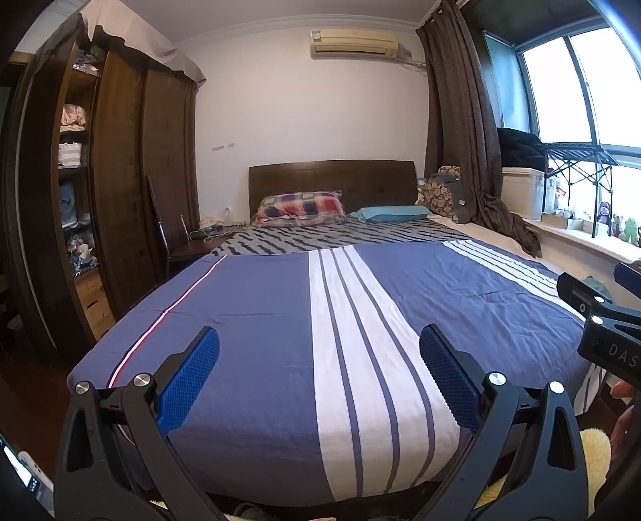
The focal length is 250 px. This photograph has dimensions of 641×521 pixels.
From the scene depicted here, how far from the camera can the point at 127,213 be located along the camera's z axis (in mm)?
1169

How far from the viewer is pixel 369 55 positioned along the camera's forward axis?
5.403 ft

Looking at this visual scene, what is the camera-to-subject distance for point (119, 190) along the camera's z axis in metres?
1.07

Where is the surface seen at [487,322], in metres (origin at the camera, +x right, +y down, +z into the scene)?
(0.348, 0.132, 0.420)

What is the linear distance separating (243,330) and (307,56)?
2360 mm

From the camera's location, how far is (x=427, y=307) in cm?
52.9

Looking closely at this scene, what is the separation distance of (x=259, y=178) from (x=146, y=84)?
1.26 meters

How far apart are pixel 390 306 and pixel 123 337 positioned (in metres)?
0.64

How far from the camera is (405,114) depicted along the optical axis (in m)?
1.89

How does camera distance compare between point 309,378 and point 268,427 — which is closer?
point 268,427

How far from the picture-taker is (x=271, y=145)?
1.97 meters

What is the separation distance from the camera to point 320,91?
6.017 ft

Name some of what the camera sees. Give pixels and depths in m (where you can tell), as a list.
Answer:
- nightstand (192,249): 1.566 m
- lit phone screen (24,477)

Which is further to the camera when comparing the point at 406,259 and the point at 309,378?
the point at 406,259

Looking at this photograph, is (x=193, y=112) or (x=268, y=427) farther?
(x=193, y=112)

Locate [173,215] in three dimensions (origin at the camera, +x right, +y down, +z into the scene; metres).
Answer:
(-1.135, -0.331, 1.632)

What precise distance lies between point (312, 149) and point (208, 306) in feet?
5.80

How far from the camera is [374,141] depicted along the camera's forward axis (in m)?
1.97
